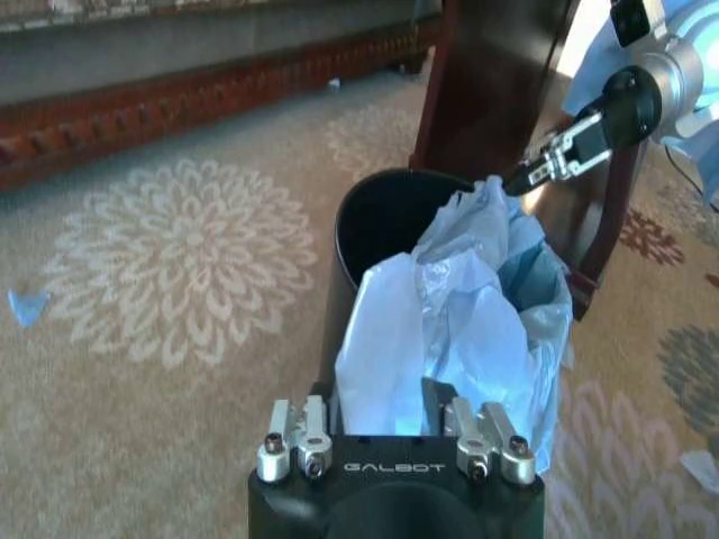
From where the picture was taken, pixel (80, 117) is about 23in away.
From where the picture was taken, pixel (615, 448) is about 22in away.
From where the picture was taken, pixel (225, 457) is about 18in away.
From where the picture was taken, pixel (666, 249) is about 39in away.
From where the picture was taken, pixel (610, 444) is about 22in away.
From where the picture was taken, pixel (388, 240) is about 18in away.
